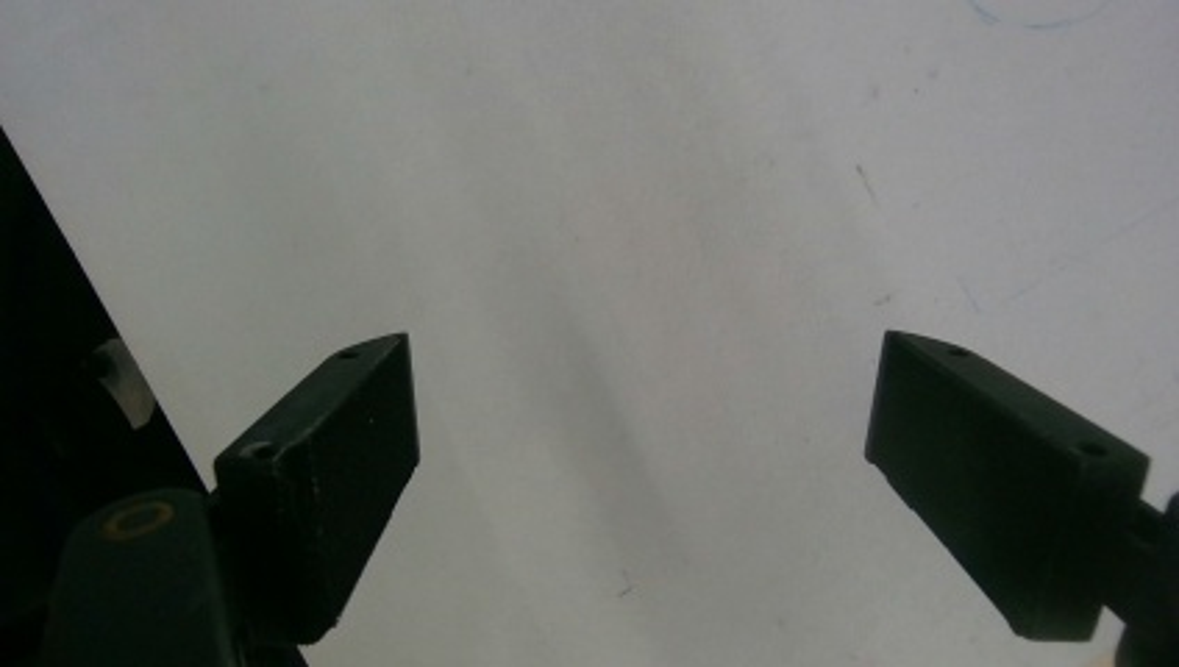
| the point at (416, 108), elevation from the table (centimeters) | 0.0 |
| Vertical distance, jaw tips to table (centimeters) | 8.6 |
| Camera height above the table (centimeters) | 19.7 |
